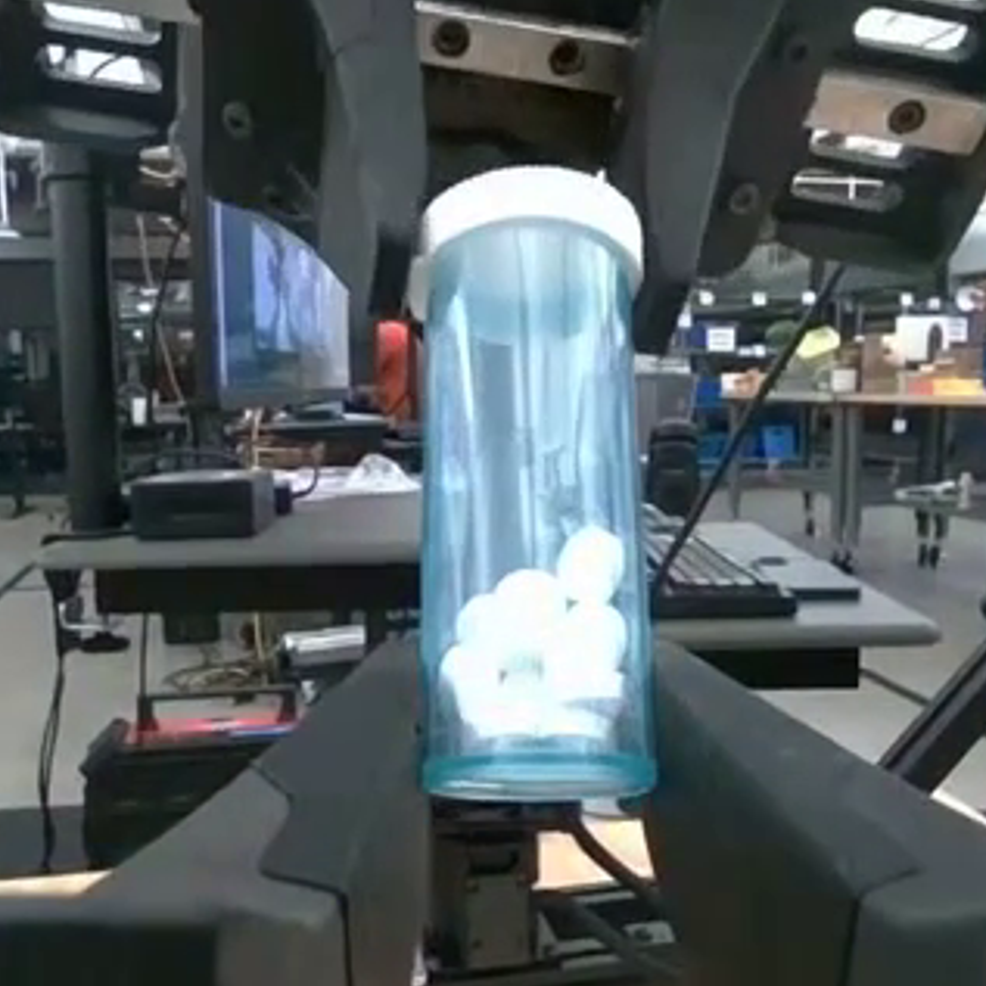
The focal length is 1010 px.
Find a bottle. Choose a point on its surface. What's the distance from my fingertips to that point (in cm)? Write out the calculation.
Where the fingertips would meet: at (537, 692), depth ≈ 11.0 cm
Bottle: at (536, 580), depth ≈ 9.7 cm
Ahead = object depth − fingertip depth = 9.7 − 11.0 = -1.3 cm
Right of the fingertips ≈ -0.1 cm
Down from the fingertips ≈ -1.3 cm
Straight-line distance = √(ahead² + right² + down²) = √((-1.3)² + (-0.1)² + (-1.3)²) = 1.8 cm
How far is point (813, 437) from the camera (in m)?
5.51
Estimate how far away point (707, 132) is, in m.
0.13
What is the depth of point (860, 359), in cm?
501.6
